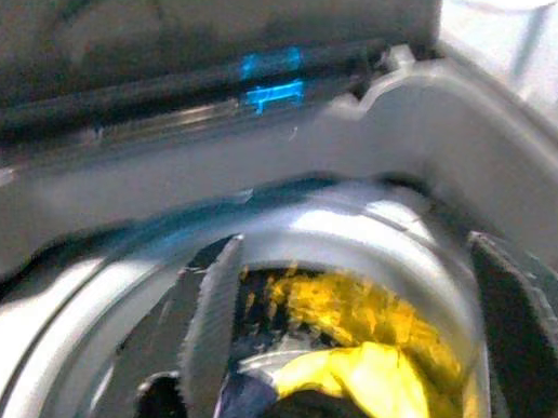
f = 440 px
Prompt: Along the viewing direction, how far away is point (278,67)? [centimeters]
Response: 29.5 cm

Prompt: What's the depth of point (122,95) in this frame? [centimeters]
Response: 27.3 cm

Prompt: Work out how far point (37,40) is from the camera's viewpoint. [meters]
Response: 0.242 m

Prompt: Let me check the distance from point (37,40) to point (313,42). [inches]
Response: 6.6 in

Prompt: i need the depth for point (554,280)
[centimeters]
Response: 8.0 cm

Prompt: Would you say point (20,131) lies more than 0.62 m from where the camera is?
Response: no

